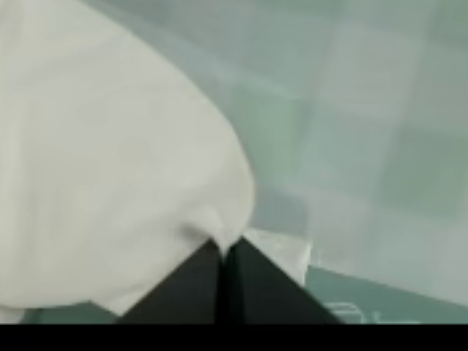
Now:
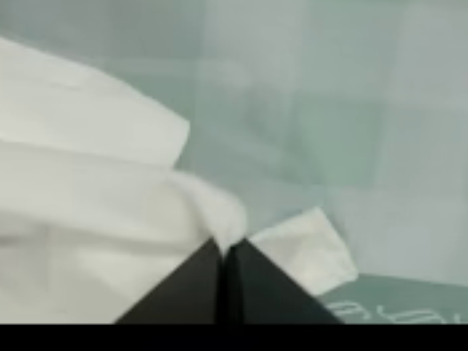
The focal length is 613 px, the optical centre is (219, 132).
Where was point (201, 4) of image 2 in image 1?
[326, 31]
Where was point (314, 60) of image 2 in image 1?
[419, 94]
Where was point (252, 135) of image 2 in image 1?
[352, 154]
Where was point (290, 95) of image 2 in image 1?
[392, 123]
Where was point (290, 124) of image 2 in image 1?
[388, 150]
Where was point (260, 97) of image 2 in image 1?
[365, 121]
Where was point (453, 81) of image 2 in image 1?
out of view
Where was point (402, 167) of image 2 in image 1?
out of view
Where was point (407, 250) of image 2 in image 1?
out of view
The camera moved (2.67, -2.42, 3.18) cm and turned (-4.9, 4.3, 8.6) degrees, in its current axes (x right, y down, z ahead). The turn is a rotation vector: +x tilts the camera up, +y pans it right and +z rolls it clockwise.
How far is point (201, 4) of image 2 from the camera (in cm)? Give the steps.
In image 1: (326, 31)
Lens distortion: small
Corrected for the turn = (326, 31) rotated by (4.9, -4.3, -8.6) degrees = (260, -34)
Parallax in x = 260 − 201 = 59 px
Pixels from centre = 260 − 219 = 41 px
Depth = (focal length × move right − pixels from centre × move ahead) ÷ parallax = (613 × 2.67 − 41 × 3.18) ÷ 59 = (1636.71 − 130.38) ÷ 59 = 1506.33 ÷ 59 = 25.5 cm
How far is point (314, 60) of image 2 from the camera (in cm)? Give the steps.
In image 1: (419, 94)
Lens distortion: small
Corrected for the turn = (419, 94) rotated by (4.9, -4.3, -8.6) degrees = (360, 17)
Parallax in x = 360 − 314 = 46 px
Pixels from centre = 360 − 219 = 141 px
Depth = (focal length × move right − pixels from centre × move ahead) ÷ parallax = (613 × 2.67 − 141 × 3.18) ÷ 46 = (1636.71 − 448.38) ÷ 46 = 1188.33 ÷ 46 = 25.8 cm
